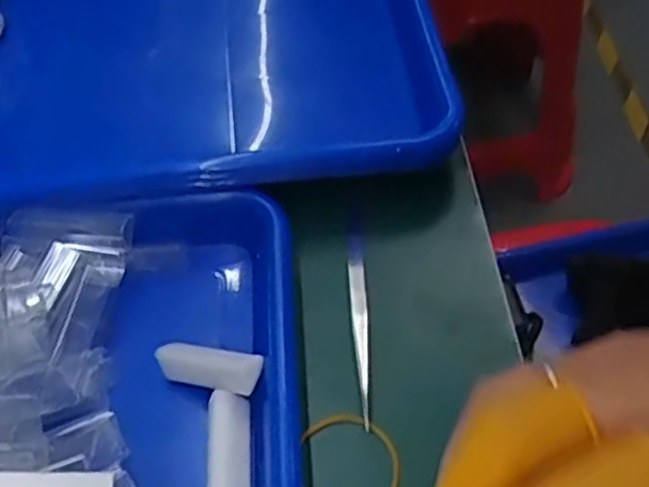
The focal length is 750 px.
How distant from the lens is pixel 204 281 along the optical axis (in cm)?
37.9

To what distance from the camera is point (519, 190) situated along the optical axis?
57.43 inches

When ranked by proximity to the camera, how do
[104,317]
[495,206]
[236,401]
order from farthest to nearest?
1. [495,206]
2. [104,317]
3. [236,401]

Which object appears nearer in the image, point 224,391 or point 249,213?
point 224,391

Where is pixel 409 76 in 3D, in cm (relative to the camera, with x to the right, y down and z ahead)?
(5.0, -9.9, 44.2)

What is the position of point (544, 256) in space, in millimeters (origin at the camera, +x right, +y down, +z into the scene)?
(204, 12, 690)

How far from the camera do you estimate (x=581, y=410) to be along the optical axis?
0.173 m

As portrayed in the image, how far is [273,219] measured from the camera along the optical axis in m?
0.371

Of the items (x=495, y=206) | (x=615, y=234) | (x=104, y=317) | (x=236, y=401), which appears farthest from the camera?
(x=495, y=206)

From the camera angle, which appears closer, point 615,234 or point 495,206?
point 615,234

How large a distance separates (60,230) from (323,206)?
0.132 metres

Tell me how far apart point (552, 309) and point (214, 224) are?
0.421 meters

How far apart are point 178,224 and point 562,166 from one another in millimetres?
1216

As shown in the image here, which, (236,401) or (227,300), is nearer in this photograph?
(236,401)

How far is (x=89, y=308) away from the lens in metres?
0.352

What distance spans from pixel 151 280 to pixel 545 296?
44.2 cm

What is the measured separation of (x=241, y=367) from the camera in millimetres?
316

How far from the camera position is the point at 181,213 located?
385 millimetres

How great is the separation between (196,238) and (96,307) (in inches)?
2.43

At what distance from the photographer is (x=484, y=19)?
127.1 centimetres

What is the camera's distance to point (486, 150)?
136.6cm

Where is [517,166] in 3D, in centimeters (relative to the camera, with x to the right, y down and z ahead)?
(37.1, -14.9, 143.4)

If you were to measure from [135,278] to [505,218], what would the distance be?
1.209 metres
